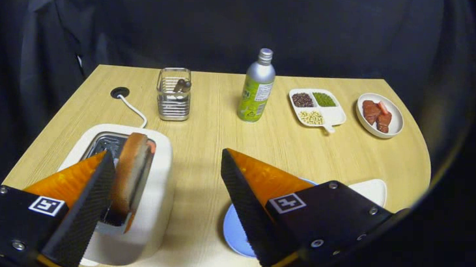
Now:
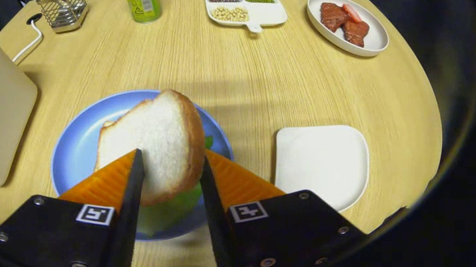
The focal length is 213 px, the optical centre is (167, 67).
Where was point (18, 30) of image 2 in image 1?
[103, 102]
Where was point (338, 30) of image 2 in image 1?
[374, 123]
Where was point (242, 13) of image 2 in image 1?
[319, 117]
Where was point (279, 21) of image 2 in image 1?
[342, 121]
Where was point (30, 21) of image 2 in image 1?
[116, 94]
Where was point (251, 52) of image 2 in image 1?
[327, 145]
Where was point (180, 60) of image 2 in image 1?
[287, 156]
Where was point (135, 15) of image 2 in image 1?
[243, 115]
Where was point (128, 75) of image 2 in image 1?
hidden
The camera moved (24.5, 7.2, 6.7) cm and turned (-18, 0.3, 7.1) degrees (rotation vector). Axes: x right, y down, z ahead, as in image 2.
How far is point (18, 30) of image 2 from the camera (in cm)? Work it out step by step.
Same point in image 1: (103, 102)
Lens distortion: too large to triangulate
Depth ≈ 48.5 cm
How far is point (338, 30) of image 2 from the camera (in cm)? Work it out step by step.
Same point in image 1: (374, 123)
Lens distortion: too large to triangulate
Depth ≈ 32.8 cm
